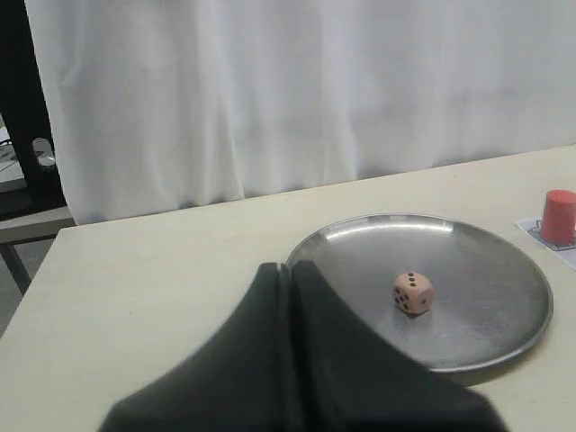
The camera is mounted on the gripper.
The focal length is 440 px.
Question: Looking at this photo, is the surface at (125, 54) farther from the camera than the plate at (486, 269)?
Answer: yep

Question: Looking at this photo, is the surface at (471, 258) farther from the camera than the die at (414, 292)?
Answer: yep

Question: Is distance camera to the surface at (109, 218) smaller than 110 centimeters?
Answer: yep

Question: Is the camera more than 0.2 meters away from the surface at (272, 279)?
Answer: nope

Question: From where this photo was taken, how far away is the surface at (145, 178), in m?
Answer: 0.658

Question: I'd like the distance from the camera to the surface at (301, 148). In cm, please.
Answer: 68.8

